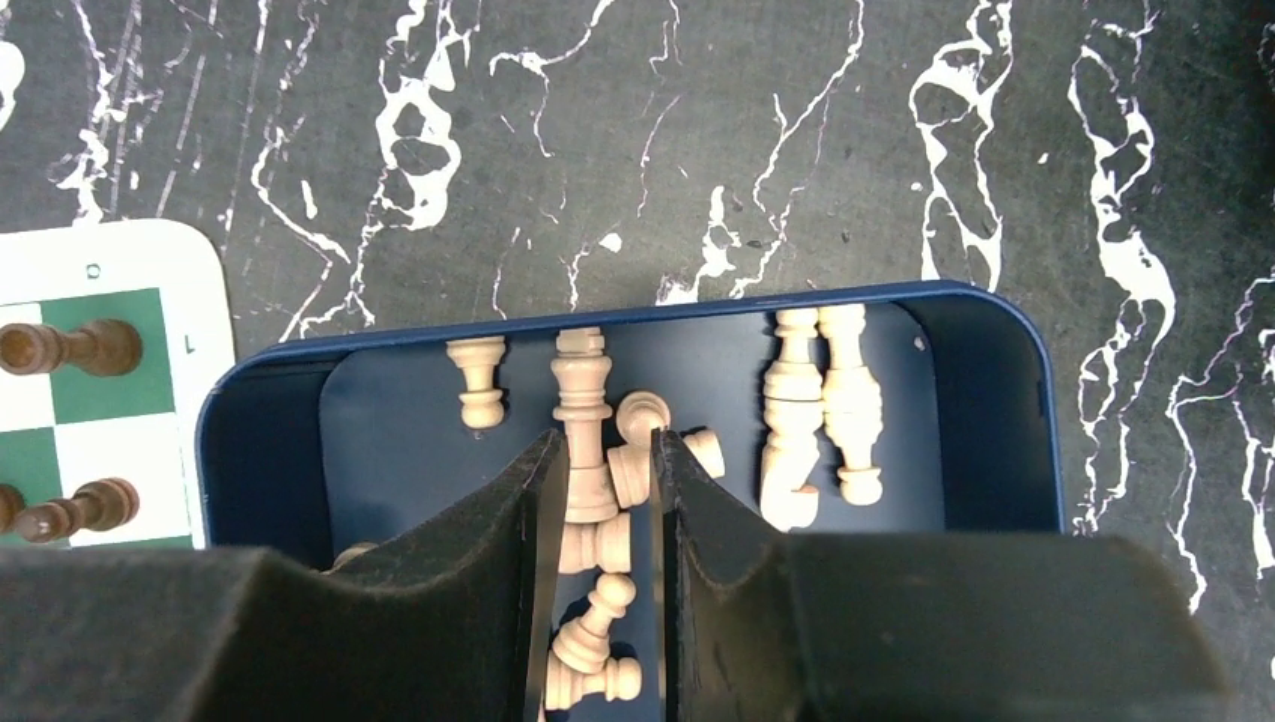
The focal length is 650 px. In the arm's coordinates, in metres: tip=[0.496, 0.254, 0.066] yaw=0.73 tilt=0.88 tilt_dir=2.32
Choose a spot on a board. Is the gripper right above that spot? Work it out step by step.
Board: pixel (90, 427)
Where the gripper would land: (611, 431)
Offset right in the image ≈ -0.157 m
Offset up in the image ≈ 0.001 m
Image right, in the arm's axes = (cos(yaw), sin(yaw)) = (cos(0.73), sin(0.73)) = (0.745, 0.667)
Image up, in the arm's axes = (-sin(yaw), cos(yaw)) = (-0.667, 0.745)
Move = offset right * image right + offset up * image up = -0.157 * (0.745, 0.667) + 0.001 * (-0.667, 0.745) = (-0.118, -0.104) m
Target = tip + move = (0.496, 0.254) + (-0.118, -0.104) = (0.378, 0.150) m
Distance to move = sqrt((-0.118)^2 + (-0.104)^2) = 0.157 m
Lined up (within 0.02 m)? 0.157 >= 0.02, so no
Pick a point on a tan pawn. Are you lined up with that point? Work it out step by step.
Tan pawn: pixel (582, 643)
Where the gripper would land: (611, 431)
Offset right in the image ≈ -0.009 m
Offset up in the image ≈ -0.059 m
Image right, in the arm's axes = (cos(yaw), sin(yaw)) = (cos(0.73), sin(0.73)) = (0.745, 0.667)
Image up, in the arm's axes = (-sin(yaw), cos(yaw)) = (-0.667, 0.745)
Move = offset right * image right + offset up * image up = -0.009 * (0.745, 0.667) + (-0.059) * (-0.667, 0.745) = (0.033, -0.050) m
Target = tip + move = (0.496, 0.254) + (0.033, -0.050) = (0.529, 0.204) m
Distance to move = sqrt(0.033^2 + (-0.050)^2) = 0.060 m
Lined up (within 0.02 m)? 0.060 >= 0.02, so no
